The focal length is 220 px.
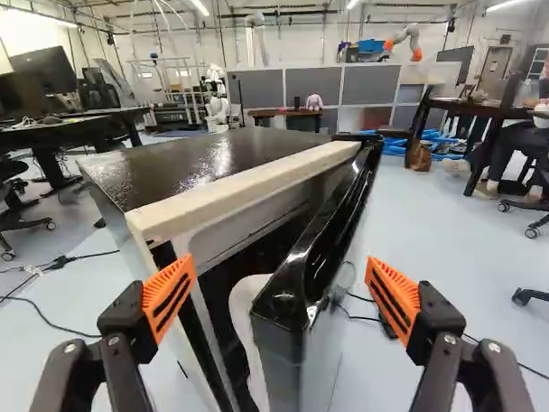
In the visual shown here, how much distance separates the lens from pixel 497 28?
528.8cm

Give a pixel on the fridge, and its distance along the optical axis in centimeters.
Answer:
(205, 166), 34.0 centimeters

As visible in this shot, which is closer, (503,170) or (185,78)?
(503,170)

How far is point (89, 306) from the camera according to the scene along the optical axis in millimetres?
1045

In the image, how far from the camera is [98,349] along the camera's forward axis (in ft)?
0.34

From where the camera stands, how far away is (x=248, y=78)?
300.7 cm

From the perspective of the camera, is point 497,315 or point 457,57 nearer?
point 497,315

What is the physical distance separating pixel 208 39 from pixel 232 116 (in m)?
4.41

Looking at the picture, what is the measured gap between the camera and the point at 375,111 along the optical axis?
350.7 centimetres

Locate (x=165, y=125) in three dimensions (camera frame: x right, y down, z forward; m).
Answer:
(-2.427, -1.794, 4.953)

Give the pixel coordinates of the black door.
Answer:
[331,229]

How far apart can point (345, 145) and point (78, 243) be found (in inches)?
76.58

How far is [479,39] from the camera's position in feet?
18.32

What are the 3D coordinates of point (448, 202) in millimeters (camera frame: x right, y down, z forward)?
(1562, -27, 1884)

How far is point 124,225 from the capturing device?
244 millimetres

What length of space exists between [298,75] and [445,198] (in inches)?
98.13

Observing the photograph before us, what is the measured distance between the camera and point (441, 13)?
578.6cm

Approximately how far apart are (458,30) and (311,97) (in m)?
6.32

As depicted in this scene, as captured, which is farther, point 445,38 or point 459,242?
point 445,38
